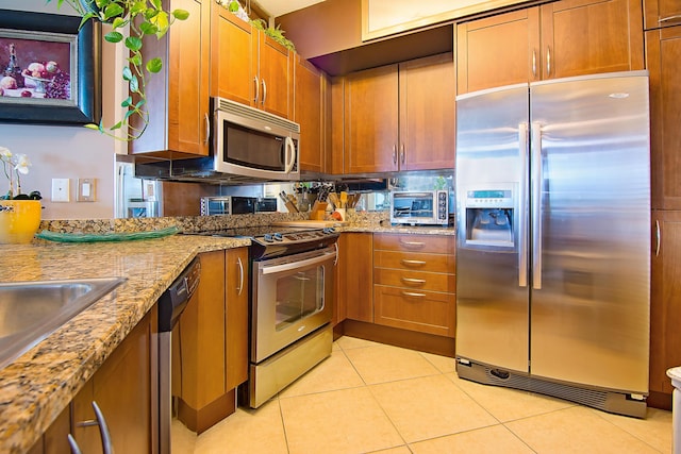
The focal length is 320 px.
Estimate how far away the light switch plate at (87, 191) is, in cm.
158.5
